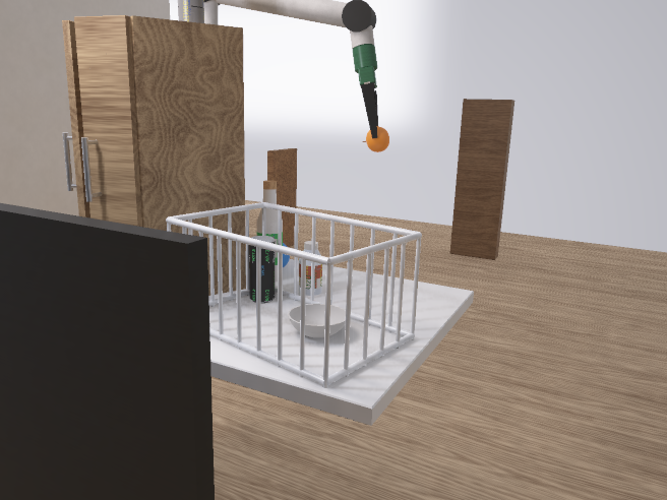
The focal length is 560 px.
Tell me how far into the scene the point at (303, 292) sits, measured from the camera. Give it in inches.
The z-distance from the camera to the point at (303, 292) is 31.9 inches.
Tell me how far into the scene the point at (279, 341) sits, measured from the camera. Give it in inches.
The z-distance from the camera to the point at (279, 341) is 34.0 inches.
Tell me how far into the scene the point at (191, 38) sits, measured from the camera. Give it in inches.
The z-distance from the camera to the point at (191, 38) is 41.0 inches.
